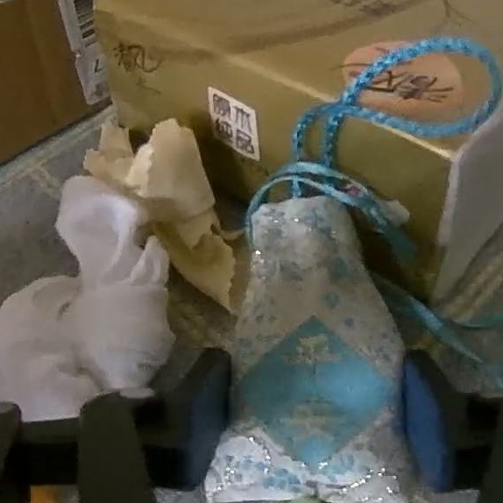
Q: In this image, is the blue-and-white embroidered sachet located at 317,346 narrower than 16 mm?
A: No.
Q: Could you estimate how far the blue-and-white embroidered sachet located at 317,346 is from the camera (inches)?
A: That's 5.5 in.
